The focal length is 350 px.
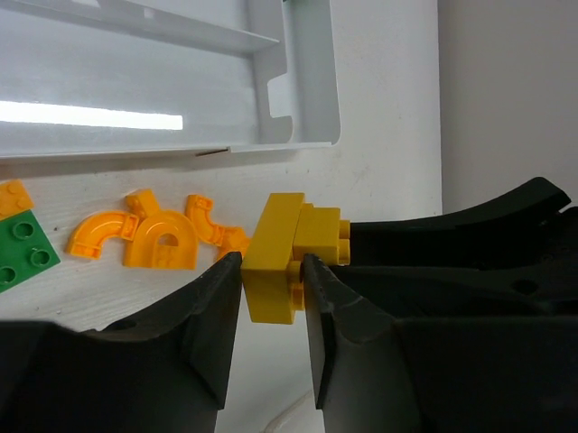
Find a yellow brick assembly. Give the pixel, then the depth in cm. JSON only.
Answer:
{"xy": [275, 248], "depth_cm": 15.0}

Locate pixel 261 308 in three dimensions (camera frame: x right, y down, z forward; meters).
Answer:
(-0.013, 0.037, 0.151)

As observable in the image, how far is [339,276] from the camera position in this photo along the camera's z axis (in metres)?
0.152

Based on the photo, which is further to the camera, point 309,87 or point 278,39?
point 309,87

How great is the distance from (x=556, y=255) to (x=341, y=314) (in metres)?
0.132

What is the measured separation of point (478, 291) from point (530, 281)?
0.065ft

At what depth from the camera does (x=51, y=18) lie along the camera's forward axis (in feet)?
0.607

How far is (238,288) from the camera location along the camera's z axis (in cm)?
14.7

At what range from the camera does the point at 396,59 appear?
0.507 m

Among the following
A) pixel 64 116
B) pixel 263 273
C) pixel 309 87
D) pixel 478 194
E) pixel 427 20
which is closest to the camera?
pixel 263 273

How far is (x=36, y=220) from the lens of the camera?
178mm

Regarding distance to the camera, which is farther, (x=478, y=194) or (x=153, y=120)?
(x=478, y=194)

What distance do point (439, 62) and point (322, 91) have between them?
0.468m

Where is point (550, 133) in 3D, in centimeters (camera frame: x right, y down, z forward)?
(43.3, -14.6, 58.3)

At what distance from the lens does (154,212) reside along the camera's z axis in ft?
0.724

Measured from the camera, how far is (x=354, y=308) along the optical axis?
0.087 m

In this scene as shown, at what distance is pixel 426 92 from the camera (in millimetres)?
600

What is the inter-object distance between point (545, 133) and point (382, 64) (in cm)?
33.1
